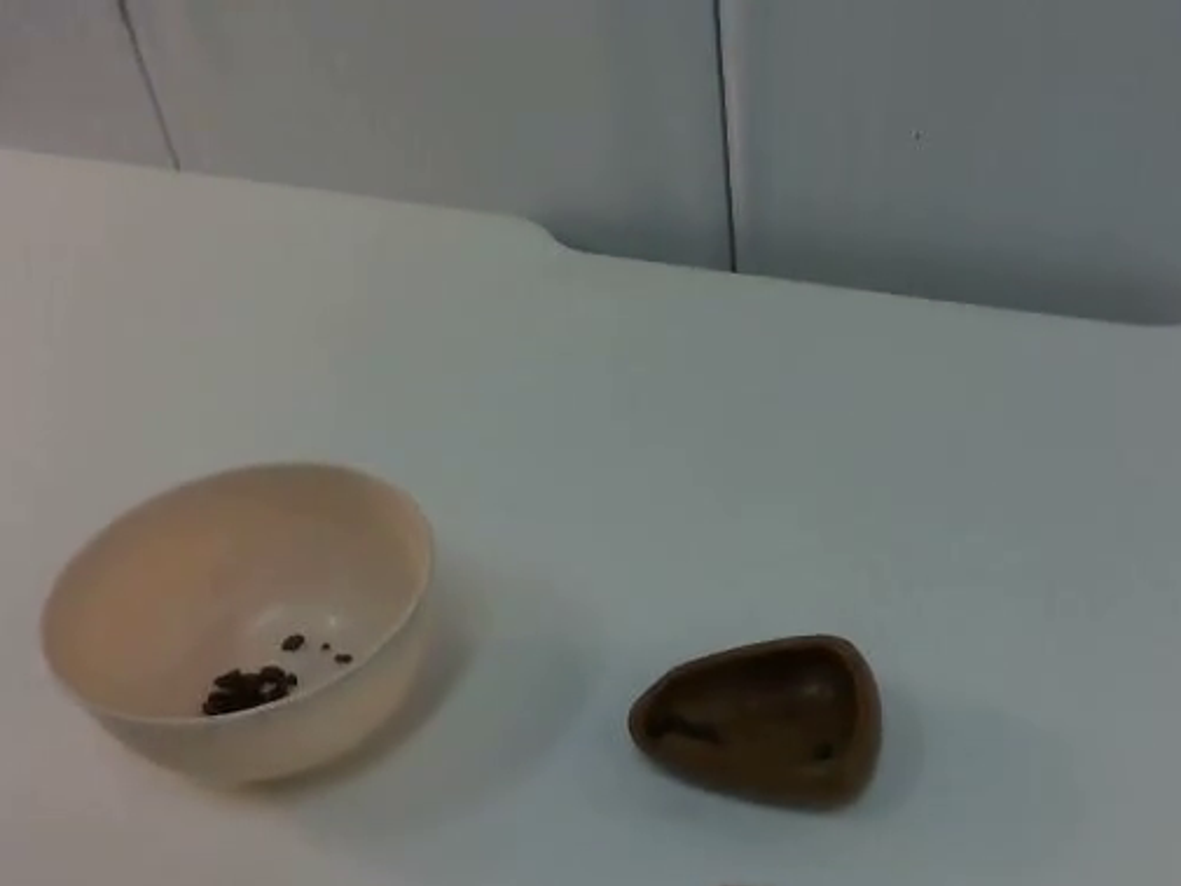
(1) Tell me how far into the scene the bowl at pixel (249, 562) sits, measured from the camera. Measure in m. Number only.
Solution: 0.601
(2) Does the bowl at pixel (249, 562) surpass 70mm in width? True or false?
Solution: true
